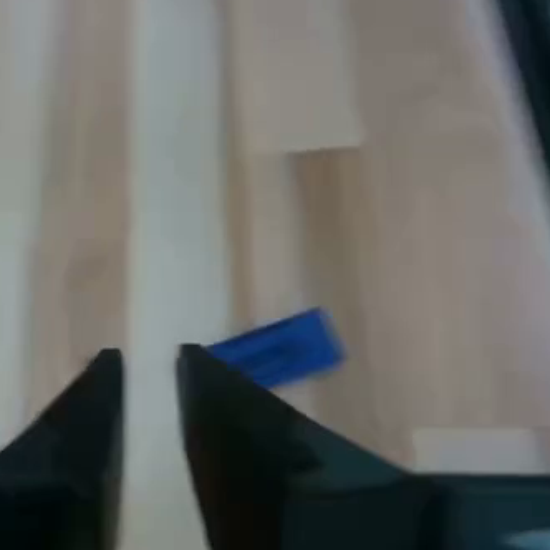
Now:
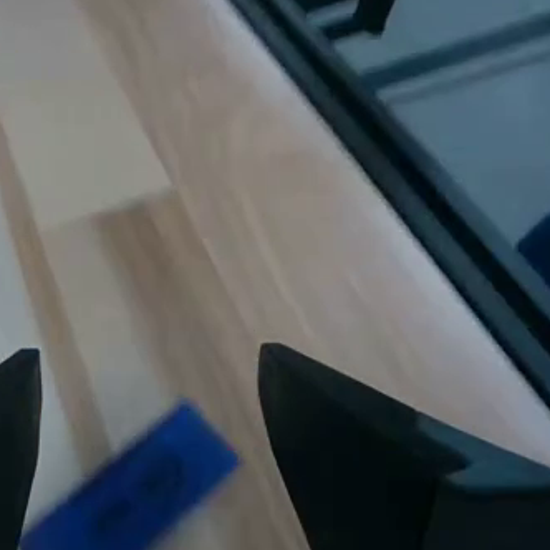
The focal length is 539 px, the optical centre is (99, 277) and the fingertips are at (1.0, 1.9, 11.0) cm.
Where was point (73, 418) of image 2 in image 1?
[234, 296]
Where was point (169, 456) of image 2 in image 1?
[294, 339]
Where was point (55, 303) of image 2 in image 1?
[242, 215]
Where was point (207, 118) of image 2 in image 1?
[414, 90]
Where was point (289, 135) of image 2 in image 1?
[486, 112]
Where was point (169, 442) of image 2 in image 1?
[295, 331]
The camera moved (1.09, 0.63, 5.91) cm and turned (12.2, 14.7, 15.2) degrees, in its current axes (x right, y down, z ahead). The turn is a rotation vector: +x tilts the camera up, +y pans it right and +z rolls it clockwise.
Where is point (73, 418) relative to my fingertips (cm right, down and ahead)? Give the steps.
Match in image 1: (234, 296)
Lens distortion: small
Corrected for the turn = (234, 296) rotated by (-12.2, -14.7, -15.2) degrees = (111, 392)
Shift in x = 111 - 73 = 38 px
Pixels from centre = 111 - 99 = 12 px
Depth = (focal length * move right - pixels from centre * move ahead) / shift = (539 * 1.09 - 12 * 5.91) / 38 = (587.51 - 70.92) / 38 = 516.59 / 38 = 13.6 cm
Right of the camera = (x - centre x) * depth / focal length = (73 - 99) * 13.6 / 539 = -0.7 cm
Down from the camera = (y - centre y) * depth / focal length = (418 - 277) * 13.6 / 539 = 3.6 cm
From the fingertips = (right, down, depth) - fingertips = (-0.7, 3.6, 13.6) - (1.0, 1.9, 11.0) = (-1.7, 1.7, 2.6) cm
Is that point where the fingertips would close? no
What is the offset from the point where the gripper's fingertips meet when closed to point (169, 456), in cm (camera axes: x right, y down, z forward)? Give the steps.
Match in image 1: (294, 339)
Lens distortion: small
Corrected for the turn = (294, 339) rotated by (-12.2, -14.7, -15.2) degrees = (177, 416)
Shift in y = 416 - 456 = -40 px
Pixels from centre = 416 - 277 = 139 px
Depth = (focal length * move down - pixels from centre * move ahead) / shift = (539 * 0.63 - 139 * 5.91) / (-40) = (339.57 - 821.49) / (-40) = -481.92 / (-40) = 12.0 cm
Right of the camera = (x - centre x) * depth / focal length = (169 - 99) * 12.0 / 539 = 1.6 cm
Down from the camera = (y - centre y) * depth / focal length = (456 - 277) * 12.0 / 539 = 4.0 cm
From the fingertips = (right, down, depth) - fingertips = (1.6, 4.0, 12.0) - (1.0, 1.9, 11.0) = (0.6, 2.1, 1.0) cm
Is that point where the fingertips would close? no
